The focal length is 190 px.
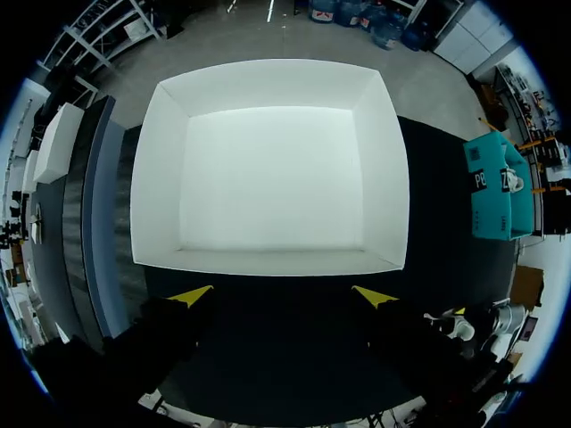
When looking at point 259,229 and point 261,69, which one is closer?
point 261,69

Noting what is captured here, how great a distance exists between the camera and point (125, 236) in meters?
0.35

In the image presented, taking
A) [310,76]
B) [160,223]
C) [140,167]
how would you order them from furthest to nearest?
[160,223], [310,76], [140,167]

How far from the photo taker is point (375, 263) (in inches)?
9.40

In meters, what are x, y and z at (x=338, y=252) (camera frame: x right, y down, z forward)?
(0.099, 0.062, 0.327)

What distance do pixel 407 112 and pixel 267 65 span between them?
0.36 meters

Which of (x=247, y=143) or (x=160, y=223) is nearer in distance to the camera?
(x=160, y=223)

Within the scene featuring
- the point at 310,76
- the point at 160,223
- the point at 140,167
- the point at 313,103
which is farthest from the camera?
the point at 313,103

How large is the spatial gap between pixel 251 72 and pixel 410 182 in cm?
38.9

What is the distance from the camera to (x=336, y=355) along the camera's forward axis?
345 mm

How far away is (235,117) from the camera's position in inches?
13.59

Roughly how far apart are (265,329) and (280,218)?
0.24 meters

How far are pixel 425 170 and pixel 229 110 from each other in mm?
469

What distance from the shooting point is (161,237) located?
0.28 m

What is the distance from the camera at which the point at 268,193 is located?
34.6cm

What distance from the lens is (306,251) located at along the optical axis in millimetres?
347

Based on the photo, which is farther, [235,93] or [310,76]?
[235,93]

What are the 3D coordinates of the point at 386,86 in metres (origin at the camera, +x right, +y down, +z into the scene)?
(0.253, -0.324, 0.326)

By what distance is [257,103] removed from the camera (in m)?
0.33

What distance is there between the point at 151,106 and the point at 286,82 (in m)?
0.24

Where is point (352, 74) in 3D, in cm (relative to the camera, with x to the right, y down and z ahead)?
(11.4, -23.9, 22.8)

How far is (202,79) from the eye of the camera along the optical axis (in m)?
0.23

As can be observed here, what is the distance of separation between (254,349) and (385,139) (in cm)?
48.3
